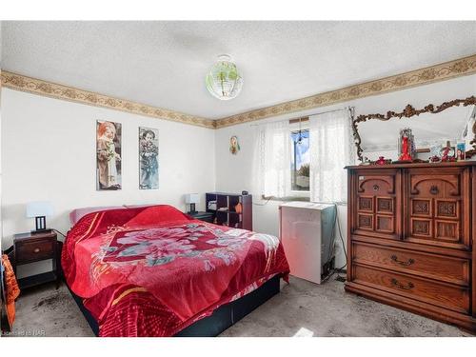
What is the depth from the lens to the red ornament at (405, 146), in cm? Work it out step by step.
Edges: (405, 135), (405, 161)
Physical size parallel to the image plane: about 29.4 cm
Size in pixels = 161 - 135 = 26 px
Focal length: about 240 px
Distance from the camera = focal length * physical size / size in pixels = 240 * 29.4 / 26 = 271.4 cm
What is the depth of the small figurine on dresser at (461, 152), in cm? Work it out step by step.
Edges: (460, 142), (461, 160)
Physical size parallel to the image plane: about 19.7 cm
Size in pixels = sqrt((461 - 460)^2 + (160 - 142)^2) = 18 px
Distance from the camera = focal length * physical size / size in pixels = 240 * 19.7 / 18 = 262.7 cm
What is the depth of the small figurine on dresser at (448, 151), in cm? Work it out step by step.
Edges: (448, 140), (448, 161)
Physical size parallel to the image plane: about 22.9 cm
Size in pixels = 161 - 140 = 21 px
Distance from the camera = focal length * physical size / size in pixels = 240 * 22.9 / 21 = 261.7 cm
